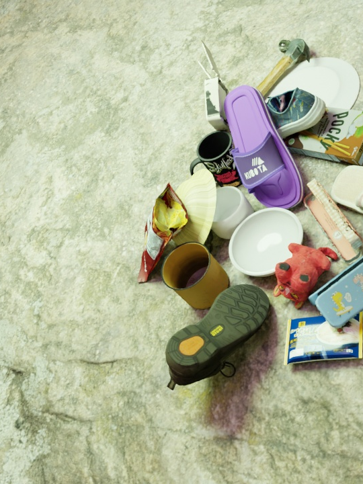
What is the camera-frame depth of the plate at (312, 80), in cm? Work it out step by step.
Edges: (270, 111), (357, 72)
Physical size across the line of sight ≈ 21.3 cm
Size in the image = sqrt((357 - 270)^2 + (111 - 72)^2) = 95 px
Focal length ≈ 620 px
Distance = focal length * physical size / size in the image = 620 * 21.3 / 95 = 139.0 cm
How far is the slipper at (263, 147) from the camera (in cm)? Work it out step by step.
Edges: (230, 91), (288, 208)
Physical size across the line of sight ≈ 25.7 cm
Size in the image = sqrt((288 - 230)^2 + (208 - 91)^2) = 131 px
Distance = focal length * physical size / size in the image = 620 * 25.7 / 131 = 121.6 cm
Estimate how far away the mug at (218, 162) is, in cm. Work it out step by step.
Edges: (220, 130), (220, 186)
Physical size across the line of sight ≈ 11.8 cm
Size in the image = 186 - 130 = 56 px
Distance = focal length * physical size / size in the image = 620 * 11.8 / 56 = 130.6 cm
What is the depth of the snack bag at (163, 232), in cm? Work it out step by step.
Edges: (186, 209), (137, 279)
Physical size across the line of sight ≈ 17.1 cm
Size in the image = sqrt((186 - 137)^2 + (279 - 209)^2) = 85 px
Distance = focal length * physical size / size in the image = 620 * 17.1 / 85 = 124.7 cm
